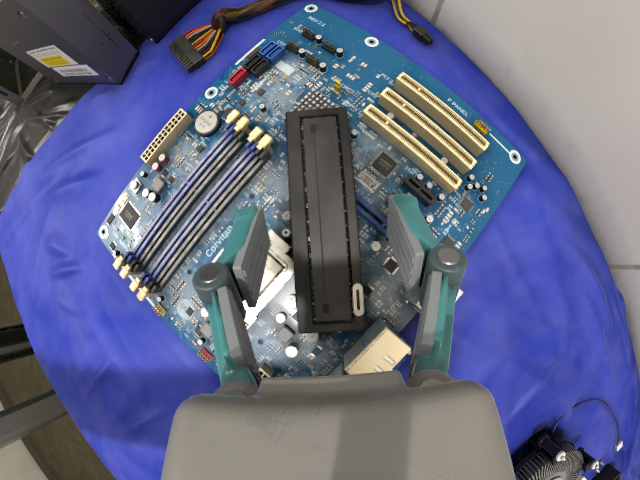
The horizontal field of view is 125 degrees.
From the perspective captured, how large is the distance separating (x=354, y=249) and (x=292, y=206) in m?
0.05

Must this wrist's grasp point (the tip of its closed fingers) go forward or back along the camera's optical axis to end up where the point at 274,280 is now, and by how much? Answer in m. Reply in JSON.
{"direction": "forward", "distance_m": 0.061}

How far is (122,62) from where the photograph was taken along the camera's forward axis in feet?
0.70

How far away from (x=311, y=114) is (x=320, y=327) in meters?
0.14

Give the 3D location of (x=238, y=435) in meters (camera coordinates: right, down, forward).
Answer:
(-0.015, 0.037, 0.046)

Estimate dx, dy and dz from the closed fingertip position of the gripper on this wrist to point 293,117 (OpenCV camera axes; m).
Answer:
(-0.021, -0.080, 0.050)

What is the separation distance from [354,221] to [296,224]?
1.41 inches

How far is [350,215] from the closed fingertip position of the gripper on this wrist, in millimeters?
48

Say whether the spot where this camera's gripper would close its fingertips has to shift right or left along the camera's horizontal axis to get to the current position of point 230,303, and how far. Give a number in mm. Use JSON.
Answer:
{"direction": "left", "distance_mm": 33}

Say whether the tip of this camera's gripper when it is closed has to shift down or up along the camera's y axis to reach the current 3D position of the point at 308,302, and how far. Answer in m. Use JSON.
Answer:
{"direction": "down", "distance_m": 0.041}

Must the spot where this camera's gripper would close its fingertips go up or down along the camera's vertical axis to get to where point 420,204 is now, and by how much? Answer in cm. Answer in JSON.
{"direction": "up", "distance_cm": 2.2}

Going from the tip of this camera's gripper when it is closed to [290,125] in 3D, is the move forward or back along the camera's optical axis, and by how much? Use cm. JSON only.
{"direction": "forward", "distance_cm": 5.0}

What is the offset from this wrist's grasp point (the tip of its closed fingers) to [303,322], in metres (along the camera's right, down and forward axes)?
(-0.014, 0.054, 0.042)

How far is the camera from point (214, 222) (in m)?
0.21

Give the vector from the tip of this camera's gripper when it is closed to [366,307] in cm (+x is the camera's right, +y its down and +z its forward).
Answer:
(2.9, 5.0, 6.3)

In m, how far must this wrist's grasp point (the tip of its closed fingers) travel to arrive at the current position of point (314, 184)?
0.06

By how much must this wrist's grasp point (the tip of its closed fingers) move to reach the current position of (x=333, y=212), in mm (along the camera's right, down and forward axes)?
(5, -14, 45)

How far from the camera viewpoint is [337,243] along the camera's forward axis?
0.18 meters

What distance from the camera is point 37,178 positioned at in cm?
22.9

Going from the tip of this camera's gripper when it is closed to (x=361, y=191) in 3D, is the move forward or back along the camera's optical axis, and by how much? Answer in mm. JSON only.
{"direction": "forward", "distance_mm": 68}
